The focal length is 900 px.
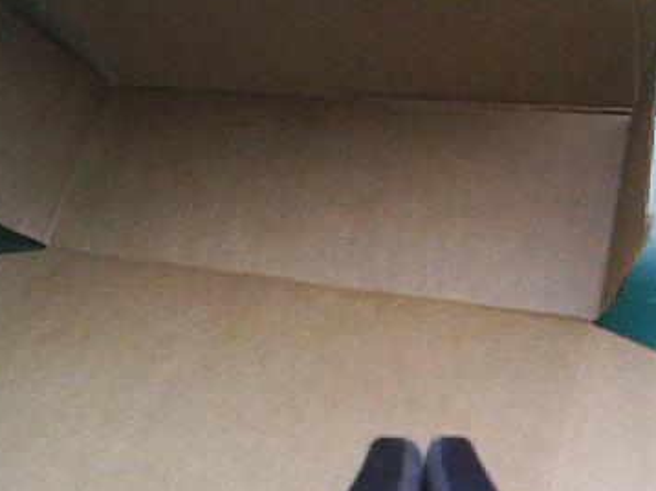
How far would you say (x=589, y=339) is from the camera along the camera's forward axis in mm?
351

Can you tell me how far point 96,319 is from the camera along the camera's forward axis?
40.8 centimetres

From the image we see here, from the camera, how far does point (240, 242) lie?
16.56 inches

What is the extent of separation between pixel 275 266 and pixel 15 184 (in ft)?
0.437

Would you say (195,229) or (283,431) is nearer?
(283,431)

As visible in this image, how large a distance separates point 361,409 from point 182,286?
112 millimetres

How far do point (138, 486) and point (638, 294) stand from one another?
0.694ft

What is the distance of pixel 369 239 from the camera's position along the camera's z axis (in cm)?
40.0

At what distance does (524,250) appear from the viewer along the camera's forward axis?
374 millimetres

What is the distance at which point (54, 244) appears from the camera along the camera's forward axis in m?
0.453

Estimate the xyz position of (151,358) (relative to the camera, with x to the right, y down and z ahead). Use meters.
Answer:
(-0.073, 0.047, 0.386)

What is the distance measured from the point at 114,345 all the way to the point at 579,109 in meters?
0.222

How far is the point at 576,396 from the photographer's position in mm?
333

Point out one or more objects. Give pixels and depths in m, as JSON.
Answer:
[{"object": "lid", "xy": [103, 414], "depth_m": 0.369}]

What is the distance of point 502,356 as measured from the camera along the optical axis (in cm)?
35.3

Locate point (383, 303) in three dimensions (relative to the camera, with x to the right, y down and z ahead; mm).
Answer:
(24, 25, 384)
